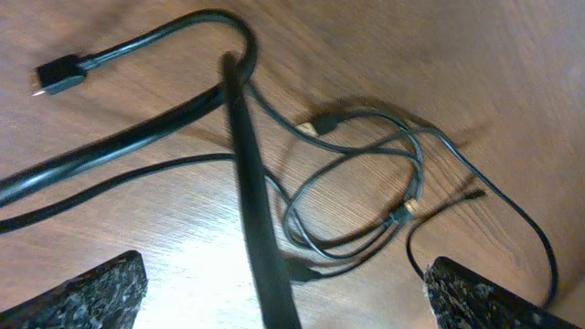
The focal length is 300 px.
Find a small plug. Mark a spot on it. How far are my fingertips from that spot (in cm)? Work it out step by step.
Where the fingertips would meet: pixel (290, 269), depth ≈ 9.5 cm
Small plug: pixel (59, 76), depth ≈ 15.4 cm
Forward = object depth − fingertip depth = 15.4 − 9.5 = 5.9 cm
Right of the fingertips ≈ -12.2 cm
Down from the fingertips ≈ -8.0 cm
Distance = √(forward² + right² + down²) = √(5.9² + (-12.2)² + (-8.0)²) = 15.7 cm
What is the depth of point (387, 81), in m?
0.252
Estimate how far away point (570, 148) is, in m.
0.435
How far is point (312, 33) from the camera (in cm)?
20.9
